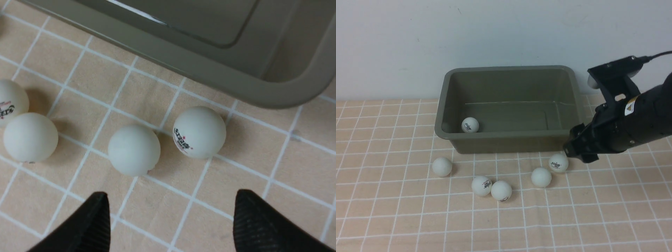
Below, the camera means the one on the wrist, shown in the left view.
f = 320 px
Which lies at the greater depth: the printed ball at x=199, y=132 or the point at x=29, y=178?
The point at x=29, y=178.
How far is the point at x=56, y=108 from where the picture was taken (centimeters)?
27.7cm.
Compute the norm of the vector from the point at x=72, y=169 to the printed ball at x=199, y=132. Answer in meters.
0.114m.
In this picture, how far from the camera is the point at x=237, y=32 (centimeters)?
27.7cm.
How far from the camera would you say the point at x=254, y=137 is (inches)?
10.1in.
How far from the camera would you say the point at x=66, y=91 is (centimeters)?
28.0cm.
